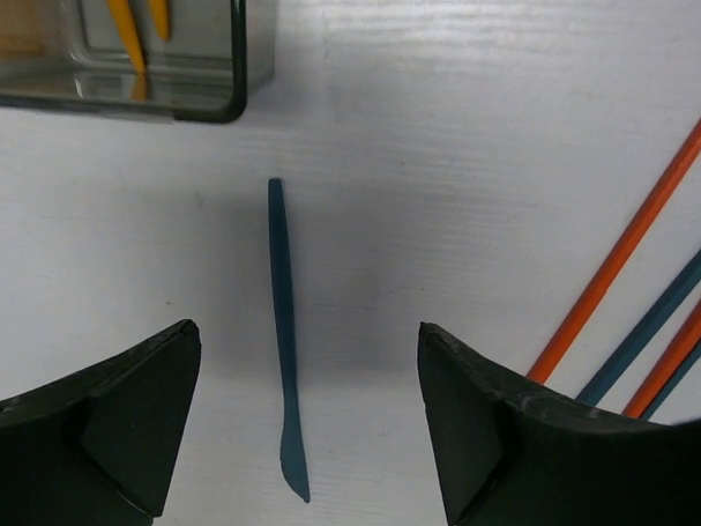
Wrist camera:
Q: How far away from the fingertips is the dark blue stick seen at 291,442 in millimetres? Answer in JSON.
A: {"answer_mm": 114}
